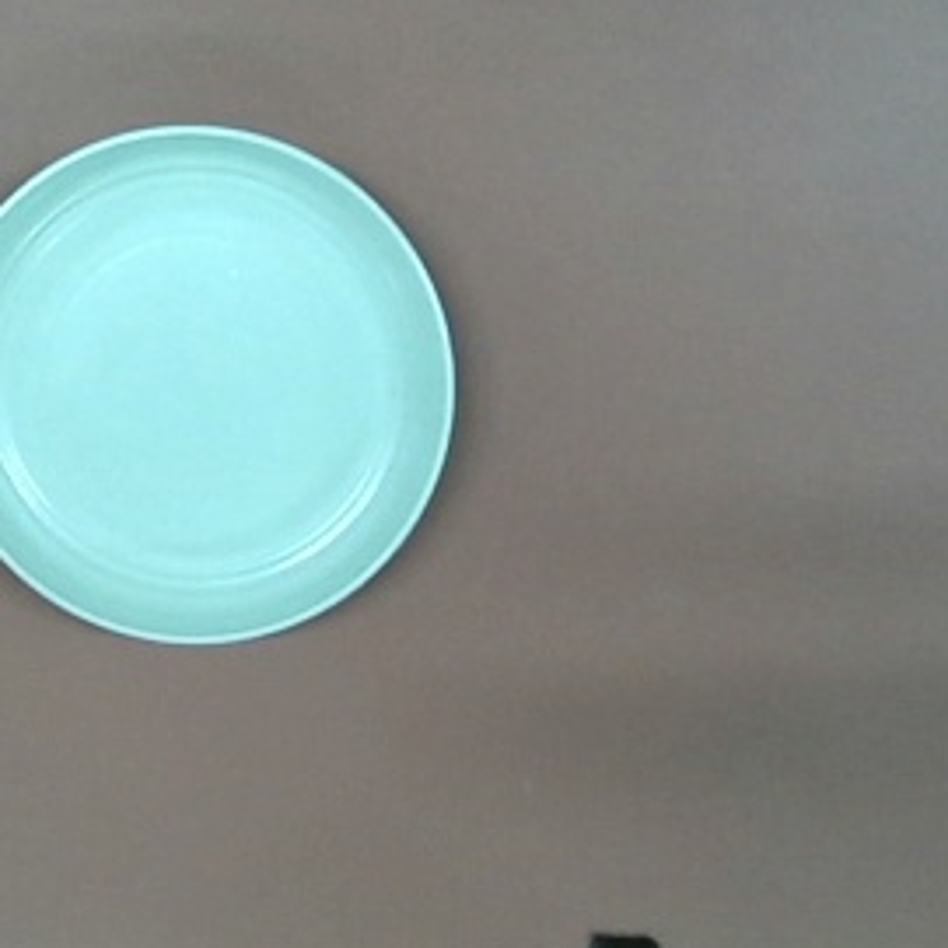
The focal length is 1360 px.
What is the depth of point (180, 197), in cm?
51.6
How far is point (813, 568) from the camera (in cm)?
55.1
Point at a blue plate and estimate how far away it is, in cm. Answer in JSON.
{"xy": [190, 369], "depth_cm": 53.2}
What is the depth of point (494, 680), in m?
0.561
